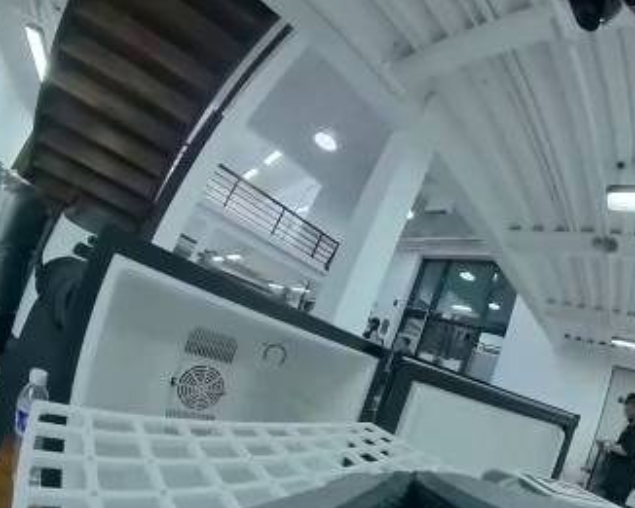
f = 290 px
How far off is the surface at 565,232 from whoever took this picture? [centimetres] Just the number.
217.3
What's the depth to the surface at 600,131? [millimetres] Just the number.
1290
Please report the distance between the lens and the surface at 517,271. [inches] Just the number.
109.5
